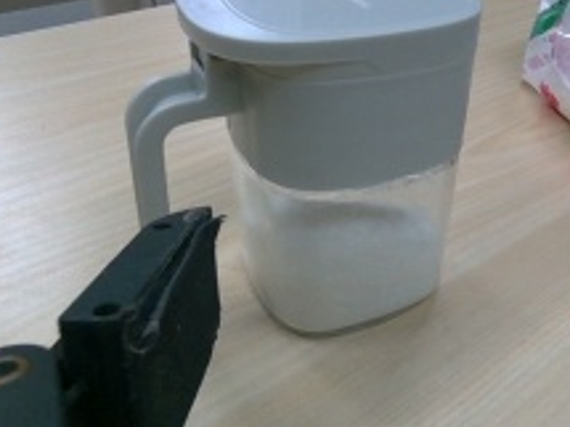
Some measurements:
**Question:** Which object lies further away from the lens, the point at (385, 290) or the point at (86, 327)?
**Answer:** The point at (385, 290) is deeper.

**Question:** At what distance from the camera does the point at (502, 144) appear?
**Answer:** 12.3 inches.

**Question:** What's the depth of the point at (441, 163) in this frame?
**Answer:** 6.9 inches or so.

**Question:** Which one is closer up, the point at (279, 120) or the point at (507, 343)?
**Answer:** The closer one is the point at (279, 120).

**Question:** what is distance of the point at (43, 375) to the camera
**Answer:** Looks like 2.6 inches.

